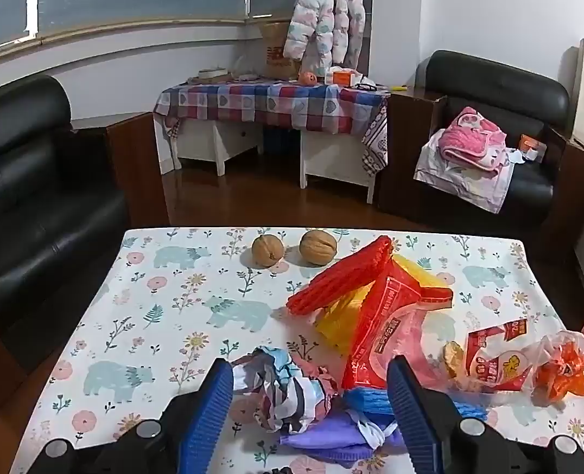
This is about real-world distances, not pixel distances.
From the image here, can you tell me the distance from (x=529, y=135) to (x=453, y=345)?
1.580 meters

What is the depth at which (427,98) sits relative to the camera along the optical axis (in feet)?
3.949

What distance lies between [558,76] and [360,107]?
123.5 centimetres

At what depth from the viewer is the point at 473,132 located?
47.45 inches

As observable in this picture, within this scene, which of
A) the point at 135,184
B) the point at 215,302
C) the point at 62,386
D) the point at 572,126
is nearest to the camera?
the point at 62,386

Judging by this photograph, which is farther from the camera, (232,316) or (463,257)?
(463,257)

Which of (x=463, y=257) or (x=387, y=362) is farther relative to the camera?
(x=463, y=257)

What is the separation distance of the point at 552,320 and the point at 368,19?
1937mm

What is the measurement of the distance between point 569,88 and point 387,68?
1.078 meters

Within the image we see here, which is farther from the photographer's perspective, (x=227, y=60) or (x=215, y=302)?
(x=227, y=60)

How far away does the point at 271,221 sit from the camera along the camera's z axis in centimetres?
145.1

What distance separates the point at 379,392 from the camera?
0.172 meters

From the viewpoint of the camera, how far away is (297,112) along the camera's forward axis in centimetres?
145.0

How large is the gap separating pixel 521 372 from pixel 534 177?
1.241 meters

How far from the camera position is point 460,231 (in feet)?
4.253

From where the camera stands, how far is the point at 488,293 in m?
0.314

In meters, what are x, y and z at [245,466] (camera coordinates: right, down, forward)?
(-0.032, 0.145, 0.176)

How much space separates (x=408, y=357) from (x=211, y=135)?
5.844ft

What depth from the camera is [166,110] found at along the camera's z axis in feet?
5.848

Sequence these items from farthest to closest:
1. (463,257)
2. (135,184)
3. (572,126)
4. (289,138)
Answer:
(289,138) → (572,126) → (135,184) → (463,257)

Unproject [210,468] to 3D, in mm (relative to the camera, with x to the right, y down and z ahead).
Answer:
(-55, 146, 172)

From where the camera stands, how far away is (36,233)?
2.490ft

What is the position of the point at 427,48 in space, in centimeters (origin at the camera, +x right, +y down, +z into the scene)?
(74.9, -111.6, 159.7)
